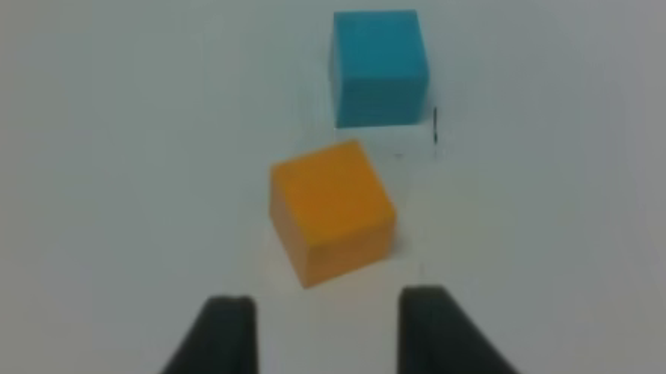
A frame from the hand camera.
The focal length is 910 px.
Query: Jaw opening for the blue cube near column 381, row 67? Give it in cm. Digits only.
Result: 4.4
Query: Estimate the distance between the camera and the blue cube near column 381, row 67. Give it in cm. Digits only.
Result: 41.4
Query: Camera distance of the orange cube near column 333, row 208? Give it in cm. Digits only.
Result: 36.9
